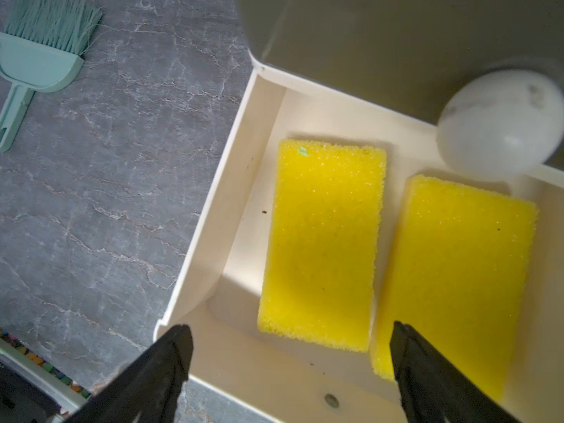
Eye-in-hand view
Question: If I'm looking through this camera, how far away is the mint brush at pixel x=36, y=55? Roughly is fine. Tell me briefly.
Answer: It's 292 millimetres away.

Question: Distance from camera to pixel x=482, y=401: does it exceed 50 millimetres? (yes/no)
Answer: yes

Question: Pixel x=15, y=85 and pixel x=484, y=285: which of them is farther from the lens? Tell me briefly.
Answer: Pixel x=15, y=85 is more distant.

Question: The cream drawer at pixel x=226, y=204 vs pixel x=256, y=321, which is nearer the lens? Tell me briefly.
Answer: The cream drawer at pixel x=226, y=204, it seems.

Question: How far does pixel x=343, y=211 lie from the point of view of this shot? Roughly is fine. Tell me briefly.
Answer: 147 millimetres from the camera.

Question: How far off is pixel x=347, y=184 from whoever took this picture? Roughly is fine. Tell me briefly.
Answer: 148 millimetres from the camera.

